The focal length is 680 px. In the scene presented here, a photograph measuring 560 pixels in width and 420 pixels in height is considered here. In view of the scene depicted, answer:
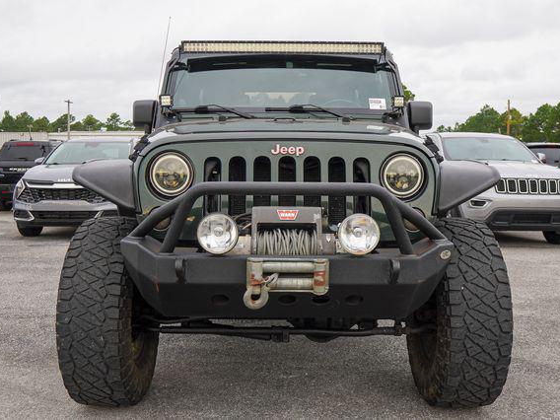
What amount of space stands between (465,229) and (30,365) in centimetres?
255

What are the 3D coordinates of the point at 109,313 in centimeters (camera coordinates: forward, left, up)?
(292, 73, -44)

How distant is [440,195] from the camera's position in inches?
119

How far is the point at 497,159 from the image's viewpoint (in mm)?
10071

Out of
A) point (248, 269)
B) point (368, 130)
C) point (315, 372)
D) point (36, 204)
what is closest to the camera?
point (248, 269)

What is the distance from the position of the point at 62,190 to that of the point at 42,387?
6.42 m

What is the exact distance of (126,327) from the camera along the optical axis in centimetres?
301

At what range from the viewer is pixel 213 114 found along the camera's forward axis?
413 centimetres

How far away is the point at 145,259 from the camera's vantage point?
274 cm

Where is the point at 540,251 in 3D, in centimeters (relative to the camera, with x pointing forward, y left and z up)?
(900, -343, -55)

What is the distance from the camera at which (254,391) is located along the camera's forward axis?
3.49 meters

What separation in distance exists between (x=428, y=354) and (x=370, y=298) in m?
0.78

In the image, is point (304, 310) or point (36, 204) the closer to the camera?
point (304, 310)

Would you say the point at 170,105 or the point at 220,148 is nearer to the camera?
the point at 220,148

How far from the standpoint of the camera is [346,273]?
2.67 m

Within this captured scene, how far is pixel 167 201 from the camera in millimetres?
2978

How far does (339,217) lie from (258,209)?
0.44 metres

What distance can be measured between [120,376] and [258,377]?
97 centimetres

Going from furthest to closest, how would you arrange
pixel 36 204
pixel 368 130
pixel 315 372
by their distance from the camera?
pixel 36 204 → pixel 315 372 → pixel 368 130

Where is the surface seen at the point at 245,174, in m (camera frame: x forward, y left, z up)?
(3.03, 0.16, 0.16)

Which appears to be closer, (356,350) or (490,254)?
(490,254)

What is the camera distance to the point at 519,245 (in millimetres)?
9628

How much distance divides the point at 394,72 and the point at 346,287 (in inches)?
92.4
